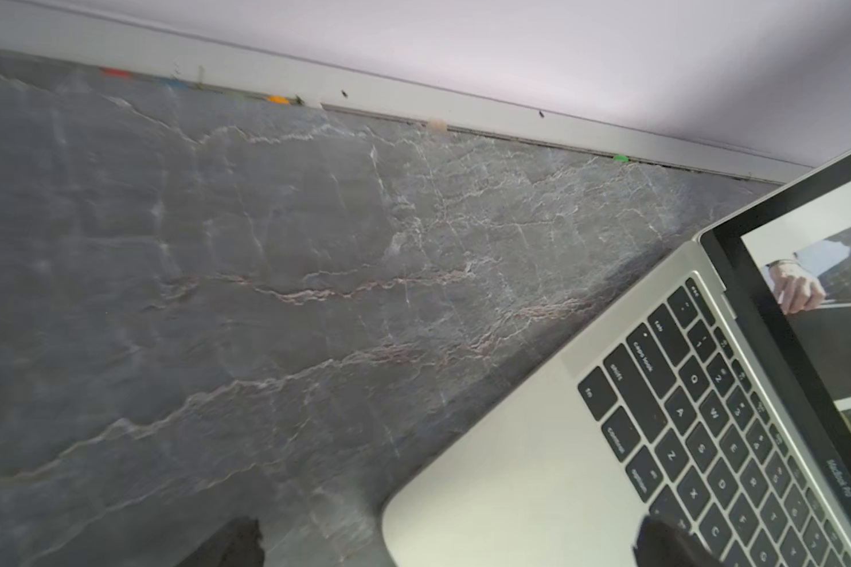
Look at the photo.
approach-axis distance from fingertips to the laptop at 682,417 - 85 millimeters
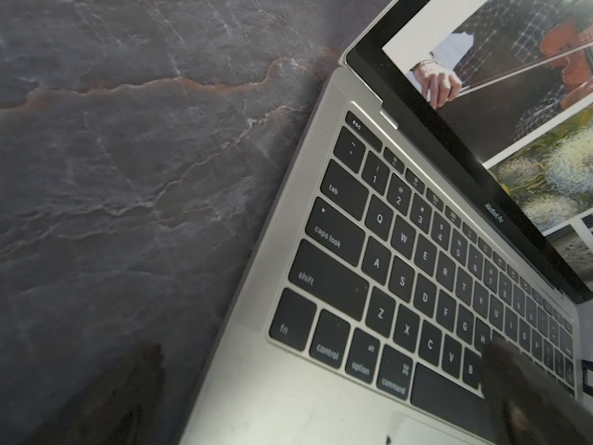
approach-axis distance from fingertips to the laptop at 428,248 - 83 millimeters
